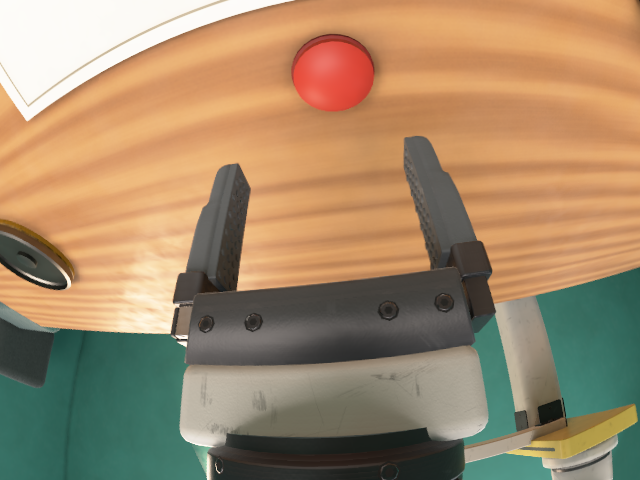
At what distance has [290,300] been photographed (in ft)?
0.235

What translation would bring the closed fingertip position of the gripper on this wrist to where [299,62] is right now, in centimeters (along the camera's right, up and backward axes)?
(-1.2, 6.0, -1.5)

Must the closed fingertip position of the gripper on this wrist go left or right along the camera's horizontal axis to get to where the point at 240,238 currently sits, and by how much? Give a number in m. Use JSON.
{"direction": "left", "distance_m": 0.032}

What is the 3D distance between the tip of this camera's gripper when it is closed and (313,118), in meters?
0.072

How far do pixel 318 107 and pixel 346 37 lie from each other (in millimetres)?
44

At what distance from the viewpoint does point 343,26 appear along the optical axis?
0.134 meters

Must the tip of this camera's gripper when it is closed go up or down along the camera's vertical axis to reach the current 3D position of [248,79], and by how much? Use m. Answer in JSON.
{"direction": "up", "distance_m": 0.060}

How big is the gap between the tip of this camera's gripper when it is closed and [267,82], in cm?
7.5

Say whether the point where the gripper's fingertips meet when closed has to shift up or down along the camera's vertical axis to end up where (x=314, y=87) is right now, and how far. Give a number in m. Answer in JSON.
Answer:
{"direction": "up", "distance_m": 0.048}

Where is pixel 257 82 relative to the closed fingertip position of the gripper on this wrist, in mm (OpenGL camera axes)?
(-37, 59, -34)

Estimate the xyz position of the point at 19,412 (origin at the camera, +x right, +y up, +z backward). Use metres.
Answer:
(-2.549, -1.463, -1.391)

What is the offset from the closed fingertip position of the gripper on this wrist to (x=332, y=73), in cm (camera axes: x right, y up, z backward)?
(0.5, 5.2, -1.4)

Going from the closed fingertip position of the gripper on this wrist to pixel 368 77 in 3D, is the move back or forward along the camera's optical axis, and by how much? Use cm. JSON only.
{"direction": "forward", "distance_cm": 2.1}

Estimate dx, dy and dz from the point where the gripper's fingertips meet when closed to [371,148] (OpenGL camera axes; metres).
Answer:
(0.035, 0.031, -0.078)

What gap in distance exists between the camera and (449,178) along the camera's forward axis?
9.8 cm

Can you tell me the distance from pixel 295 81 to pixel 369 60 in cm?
4.1

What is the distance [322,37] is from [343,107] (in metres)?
0.042

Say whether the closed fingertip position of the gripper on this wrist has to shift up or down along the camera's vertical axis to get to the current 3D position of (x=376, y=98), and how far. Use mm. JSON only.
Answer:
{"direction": "up", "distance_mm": 54}

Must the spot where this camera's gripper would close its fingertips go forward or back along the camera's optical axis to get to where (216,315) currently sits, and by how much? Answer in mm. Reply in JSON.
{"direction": "back", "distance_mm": 54}

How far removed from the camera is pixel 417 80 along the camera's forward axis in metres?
0.160
